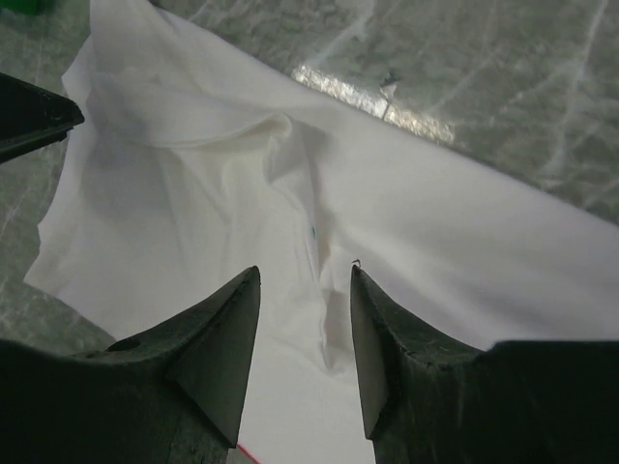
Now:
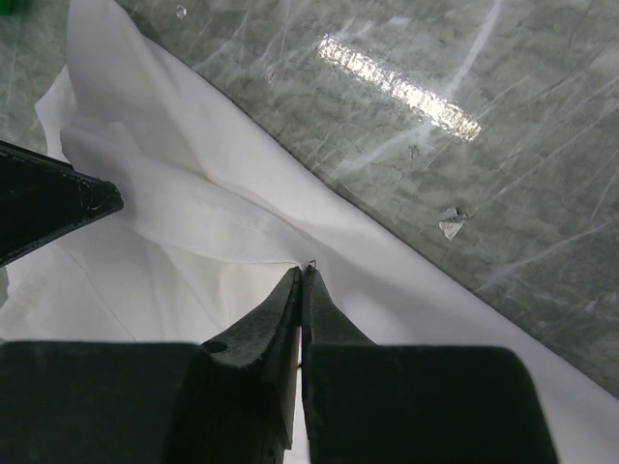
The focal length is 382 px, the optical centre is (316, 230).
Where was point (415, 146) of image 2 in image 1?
[355, 37]
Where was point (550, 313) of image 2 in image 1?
[467, 134]
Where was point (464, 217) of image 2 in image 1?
[396, 79]
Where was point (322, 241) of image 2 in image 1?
[297, 122]
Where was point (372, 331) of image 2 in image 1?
[342, 183]
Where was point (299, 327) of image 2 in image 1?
on the gripper
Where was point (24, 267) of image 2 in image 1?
[54, 222]
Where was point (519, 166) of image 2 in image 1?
[427, 32]
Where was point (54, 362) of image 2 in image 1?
on the gripper
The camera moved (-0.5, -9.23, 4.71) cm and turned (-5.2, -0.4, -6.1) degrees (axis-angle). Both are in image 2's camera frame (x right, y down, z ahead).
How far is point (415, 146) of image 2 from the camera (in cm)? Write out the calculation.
Match in image 1: (355, 37)
Lens distortion: small
Without the rotation = (355, 37) rotated by (5.2, 0.4, 6.1) degrees = (383, -3)
Shift in y = -3 - 146 = -149 px
Pixels from centre = -3 - 230 = -233 px
Depth = (focal length × move down - pixels from centre × move ahead) / shift = (382 × (-9.23) - (-233) × 4.71) / (-149) = (-3525.86 - (-1097.43)) / (-149) = -2428.43 / (-149) = 16.3 cm
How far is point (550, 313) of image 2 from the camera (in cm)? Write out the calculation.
Match in image 1: (467, 134)
Lens distortion: small
Without the rotation = (467, 134) rotated by (5.2, 0.4, 6.1) degrees = (486, 113)
Shift in y = 113 - 313 = -200 px
Pixels from centre = 113 - 230 = -117 px
Depth = (focal length × move down - pixels from centre × move ahead) / shift = (382 × (-9.23) - (-117) × 4.71) / (-200) = (-3525.86 - (-551.07)) / (-200) = -2974.79 / (-200) = 14.9 cm
